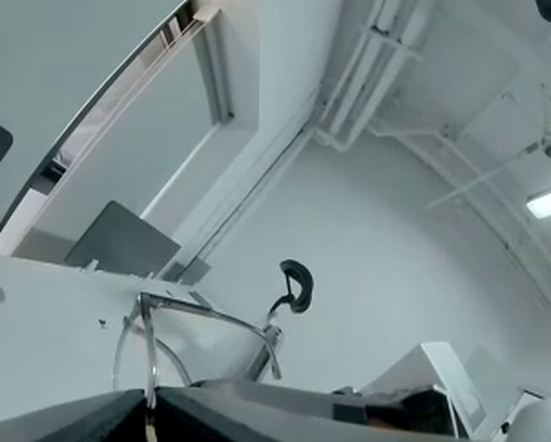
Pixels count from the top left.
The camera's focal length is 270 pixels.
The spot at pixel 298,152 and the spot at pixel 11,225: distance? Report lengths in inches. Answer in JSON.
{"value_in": 108.6}

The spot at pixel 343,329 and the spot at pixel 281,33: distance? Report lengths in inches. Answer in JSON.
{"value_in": 99.4}

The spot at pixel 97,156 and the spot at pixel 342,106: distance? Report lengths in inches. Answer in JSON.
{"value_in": 91.7}

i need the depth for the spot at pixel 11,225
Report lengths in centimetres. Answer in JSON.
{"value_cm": 63.7}

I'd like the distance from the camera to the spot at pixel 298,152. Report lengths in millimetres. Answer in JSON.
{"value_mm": 3060}

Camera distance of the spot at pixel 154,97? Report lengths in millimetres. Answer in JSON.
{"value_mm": 909}

